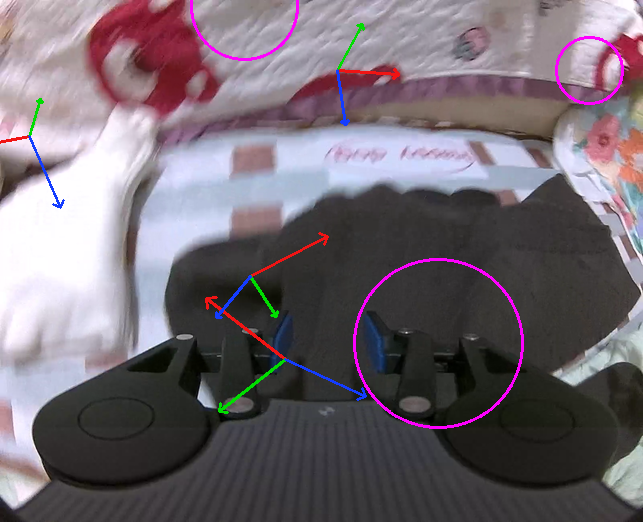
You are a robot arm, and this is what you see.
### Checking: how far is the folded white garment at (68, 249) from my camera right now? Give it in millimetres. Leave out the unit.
255

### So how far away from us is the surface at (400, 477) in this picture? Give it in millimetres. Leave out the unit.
41

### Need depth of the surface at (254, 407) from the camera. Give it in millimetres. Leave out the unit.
60

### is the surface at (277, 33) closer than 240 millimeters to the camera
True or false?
false

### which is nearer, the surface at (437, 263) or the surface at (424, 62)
surface at (437, 263)

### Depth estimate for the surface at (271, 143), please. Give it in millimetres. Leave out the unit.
468

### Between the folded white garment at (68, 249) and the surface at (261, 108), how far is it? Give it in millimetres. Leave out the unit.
364

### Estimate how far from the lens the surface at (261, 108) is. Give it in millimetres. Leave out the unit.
458

